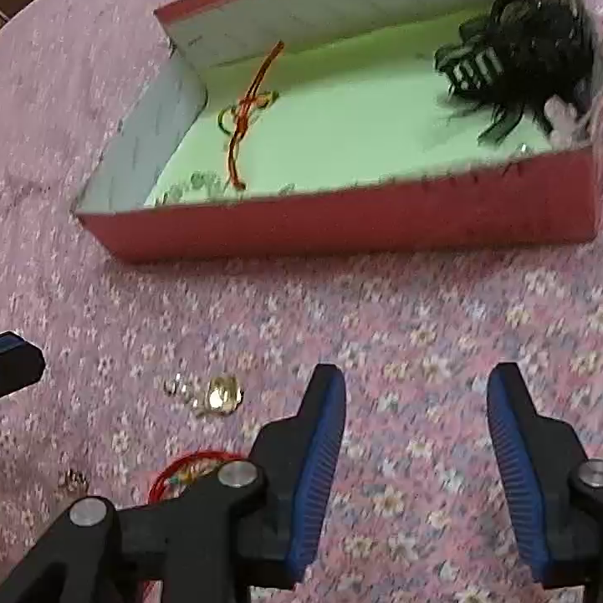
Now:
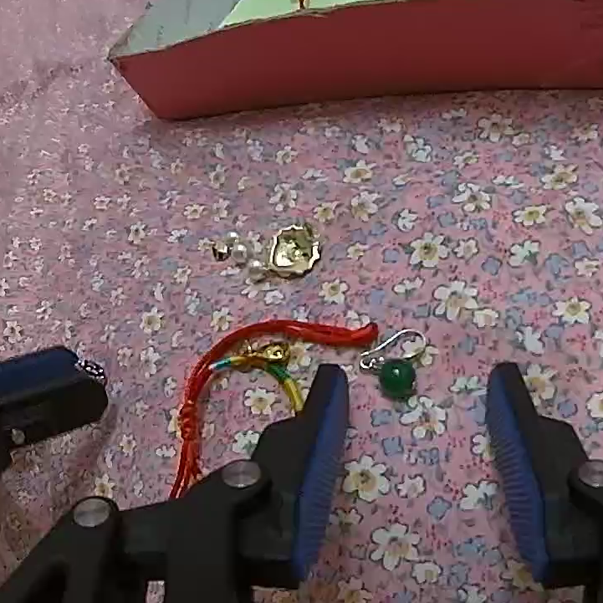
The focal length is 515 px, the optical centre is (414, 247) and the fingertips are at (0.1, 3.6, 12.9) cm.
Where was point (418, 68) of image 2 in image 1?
[314, 239]
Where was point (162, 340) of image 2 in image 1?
[129, 458]
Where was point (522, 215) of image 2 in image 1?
[388, 370]
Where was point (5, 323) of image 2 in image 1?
out of view
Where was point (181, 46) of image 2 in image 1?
[128, 214]
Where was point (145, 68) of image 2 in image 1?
[100, 225]
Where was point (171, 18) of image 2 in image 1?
[121, 167]
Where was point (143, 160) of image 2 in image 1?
[105, 298]
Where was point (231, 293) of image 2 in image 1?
[178, 424]
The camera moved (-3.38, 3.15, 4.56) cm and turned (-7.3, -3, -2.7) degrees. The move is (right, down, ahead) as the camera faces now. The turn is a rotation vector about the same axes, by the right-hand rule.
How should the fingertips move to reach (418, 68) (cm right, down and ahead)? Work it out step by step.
Same point in image 1: (314, 239)
Lens distortion: too large to triangulate
Estimated depth ≈ 18.3 cm
Right of the camera ≈ 0.2 cm
Down from the camera ≈ -6.7 cm
Offset = (right, down, depth) − fingertips = (0.2, -6.7, 18.3) − (0.1, 3.6, 12.9) = (0.1, -10.3, 5.4) cm
Between the fingers? no
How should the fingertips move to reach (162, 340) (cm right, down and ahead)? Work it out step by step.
Same point in image 1: (129, 458)
Lens distortion: too large to triangulate
Estimated depth ≈ 17.3 cm
Right of the camera ≈ -9.4 cm
Down from the camera ≈ 3.5 cm
Offset = (right, down, depth) − fingertips = (-9.4, 3.5, 17.3) − (0.1, 3.6, 12.9) = (-9.5, -0.1, 4.4) cm
Between the fingers? no
